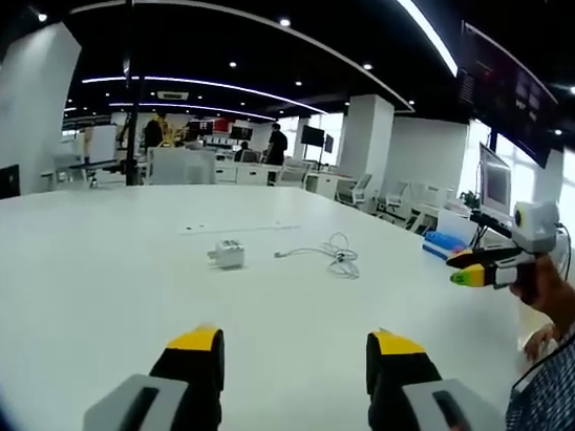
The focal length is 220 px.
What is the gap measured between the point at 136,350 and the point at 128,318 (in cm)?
5.0

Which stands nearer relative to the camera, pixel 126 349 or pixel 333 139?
pixel 126 349

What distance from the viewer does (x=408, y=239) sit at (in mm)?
623

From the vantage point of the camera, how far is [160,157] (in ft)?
4.17

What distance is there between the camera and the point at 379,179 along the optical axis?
429.1 centimetres

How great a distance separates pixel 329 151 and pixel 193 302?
4.68 metres

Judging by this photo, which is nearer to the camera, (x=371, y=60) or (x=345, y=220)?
(x=345, y=220)

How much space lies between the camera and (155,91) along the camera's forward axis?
14.757 feet

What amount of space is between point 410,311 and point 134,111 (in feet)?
3.70

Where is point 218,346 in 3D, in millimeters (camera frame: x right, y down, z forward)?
(-32, 61, 87)

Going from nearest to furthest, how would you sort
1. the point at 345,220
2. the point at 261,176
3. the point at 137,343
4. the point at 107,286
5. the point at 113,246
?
the point at 137,343, the point at 107,286, the point at 113,246, the point at 345,220, the point at 261,176

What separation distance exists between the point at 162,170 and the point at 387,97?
4.46 metres

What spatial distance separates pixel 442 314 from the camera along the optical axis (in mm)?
260

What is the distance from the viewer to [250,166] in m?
2.52

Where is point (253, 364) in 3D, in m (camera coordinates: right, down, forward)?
(-0.032, 0.136, 0.168)

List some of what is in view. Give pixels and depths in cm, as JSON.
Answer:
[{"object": "adapter", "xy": [226, 252], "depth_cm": 32.2}]

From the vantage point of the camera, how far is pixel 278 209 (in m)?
0.73

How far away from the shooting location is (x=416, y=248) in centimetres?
55.0
